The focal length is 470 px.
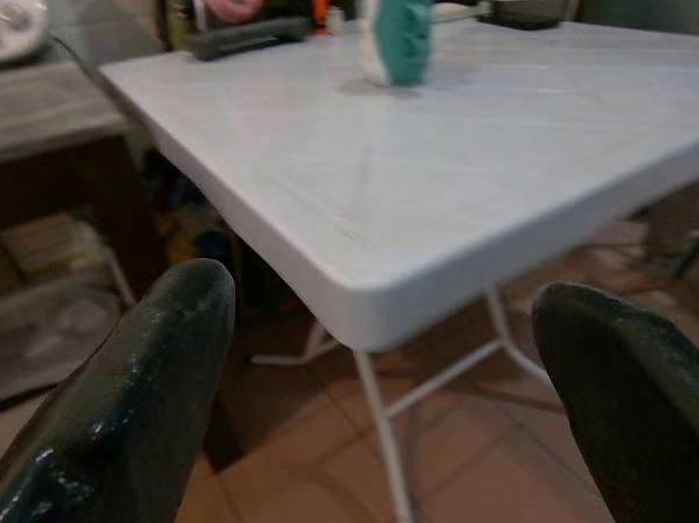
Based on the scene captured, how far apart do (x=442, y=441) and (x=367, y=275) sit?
80.0 centimetres

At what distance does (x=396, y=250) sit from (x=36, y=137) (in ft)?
1.385

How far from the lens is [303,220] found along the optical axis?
0.302m

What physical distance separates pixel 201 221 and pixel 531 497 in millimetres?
801

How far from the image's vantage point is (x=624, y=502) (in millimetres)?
73

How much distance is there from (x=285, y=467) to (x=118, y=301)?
475mm

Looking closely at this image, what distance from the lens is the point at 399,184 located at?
0.333m

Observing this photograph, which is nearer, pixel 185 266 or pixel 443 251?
pixel 185 266

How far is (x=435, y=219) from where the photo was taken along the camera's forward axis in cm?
29.0

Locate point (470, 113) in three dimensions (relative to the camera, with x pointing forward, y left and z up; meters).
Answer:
(0.450, -0.116, 0.143)

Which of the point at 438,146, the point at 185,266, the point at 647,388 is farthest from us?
the point at 438,146

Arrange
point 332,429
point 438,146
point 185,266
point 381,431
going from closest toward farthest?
1. point 185,266
2. point 438,146
3. point 381,431
4. point 332,429

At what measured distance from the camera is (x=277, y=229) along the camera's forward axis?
0.299m

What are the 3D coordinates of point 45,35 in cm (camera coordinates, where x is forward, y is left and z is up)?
(75.4, 48.5, 36.2)

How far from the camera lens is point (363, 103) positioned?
0.493 metres

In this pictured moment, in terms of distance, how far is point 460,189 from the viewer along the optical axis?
0.322 m

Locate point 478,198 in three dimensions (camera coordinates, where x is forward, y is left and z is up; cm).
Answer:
(31.0, -8.5, 4.2)

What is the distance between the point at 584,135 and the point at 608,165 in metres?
0.060

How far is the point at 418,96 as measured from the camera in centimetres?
50.0

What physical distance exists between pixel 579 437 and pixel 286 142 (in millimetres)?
374

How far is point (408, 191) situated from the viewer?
0.324 m

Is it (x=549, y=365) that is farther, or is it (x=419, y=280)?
(x=419, y=280)

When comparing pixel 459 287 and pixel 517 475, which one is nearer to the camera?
pixel 459 287
